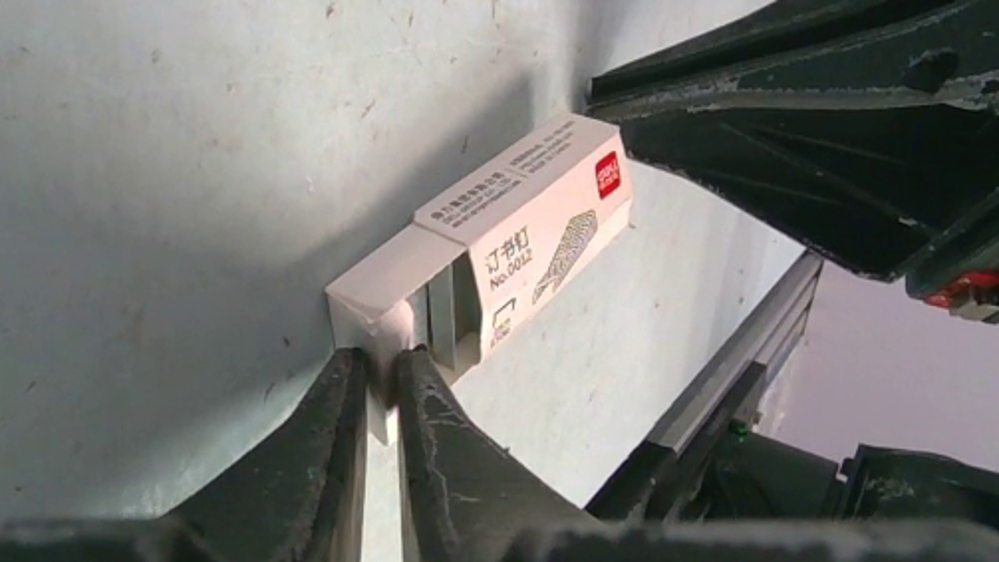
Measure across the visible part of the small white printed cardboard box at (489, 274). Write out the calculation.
Physical size ~ 3.1 cm
Edge pixels: (427, 204), (527, 318)
Apparent size = sqrt((527 - 427)**2 + (318 - 204)**2) = 152 px
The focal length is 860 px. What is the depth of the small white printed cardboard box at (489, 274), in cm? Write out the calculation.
Depth = focal length * physical size / apparent size = 860 * 3.1 / 152 = 17.5 cm
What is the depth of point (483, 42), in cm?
16.9
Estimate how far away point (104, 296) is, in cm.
10.9
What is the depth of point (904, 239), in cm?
18.8
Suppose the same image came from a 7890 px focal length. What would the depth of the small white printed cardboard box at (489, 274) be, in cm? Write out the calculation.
Depth = focal length * physical size / apparent size = 7890 * 3.1 / 152 = 160.9 cm
